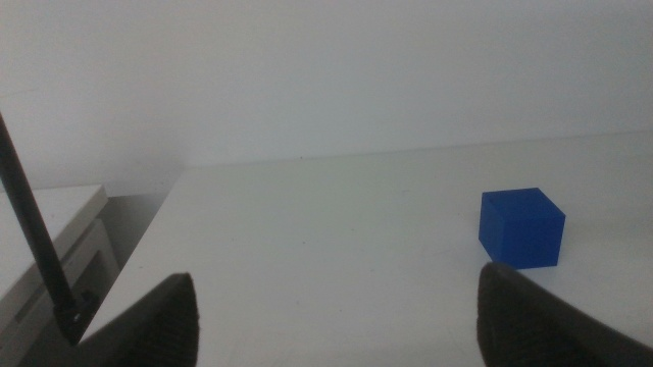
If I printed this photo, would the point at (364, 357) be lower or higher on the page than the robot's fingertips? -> Lower.
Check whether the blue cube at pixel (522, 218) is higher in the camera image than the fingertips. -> Yes.
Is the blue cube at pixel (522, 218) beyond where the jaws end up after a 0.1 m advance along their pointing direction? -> Yes.
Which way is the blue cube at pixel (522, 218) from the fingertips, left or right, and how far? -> 15.4 cm to the right.
